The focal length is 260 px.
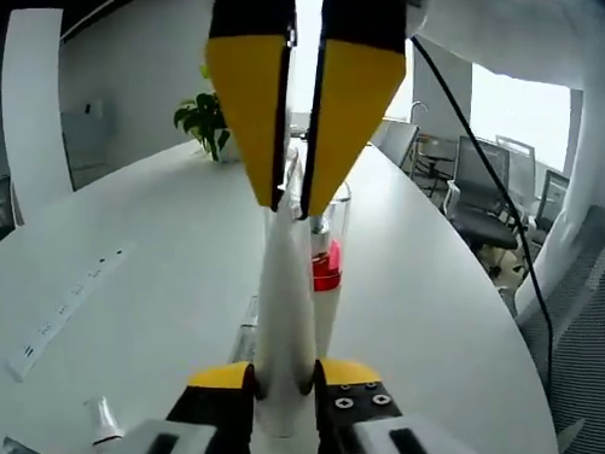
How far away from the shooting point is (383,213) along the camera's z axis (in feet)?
1.64

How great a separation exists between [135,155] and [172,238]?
103.82 inches

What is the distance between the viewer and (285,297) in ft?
0.23

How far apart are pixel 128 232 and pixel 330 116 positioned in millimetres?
476

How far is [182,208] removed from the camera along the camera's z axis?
495 millimetres

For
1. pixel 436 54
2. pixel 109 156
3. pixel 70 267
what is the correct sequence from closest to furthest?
pixel 70 267, pixel 436 54, pixel 109 156

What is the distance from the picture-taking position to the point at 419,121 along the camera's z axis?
2020 mm

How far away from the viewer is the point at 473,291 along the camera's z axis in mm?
289

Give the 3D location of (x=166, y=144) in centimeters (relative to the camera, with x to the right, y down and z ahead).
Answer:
(-139.4, -88.7, 228.2)

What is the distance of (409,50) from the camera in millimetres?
1763

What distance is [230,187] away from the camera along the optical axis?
605mm

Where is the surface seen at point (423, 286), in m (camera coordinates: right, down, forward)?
(0.158, 0.075, 0.299)

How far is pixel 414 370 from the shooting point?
0.19 m

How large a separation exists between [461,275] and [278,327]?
351 millimetres

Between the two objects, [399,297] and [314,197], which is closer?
[314,197]

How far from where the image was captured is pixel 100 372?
156mm

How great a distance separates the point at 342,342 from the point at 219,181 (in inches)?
21.88

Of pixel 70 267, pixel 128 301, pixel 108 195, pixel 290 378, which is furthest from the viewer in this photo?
pixel 108 195

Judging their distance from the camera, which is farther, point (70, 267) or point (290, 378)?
point (70, 267)

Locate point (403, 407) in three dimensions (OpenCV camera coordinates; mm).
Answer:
(88, 146, 159)

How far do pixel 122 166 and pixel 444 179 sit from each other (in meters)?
3.34

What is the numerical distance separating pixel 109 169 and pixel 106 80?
3.624 ft

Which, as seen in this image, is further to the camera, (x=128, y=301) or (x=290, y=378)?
(x=128, y=301)
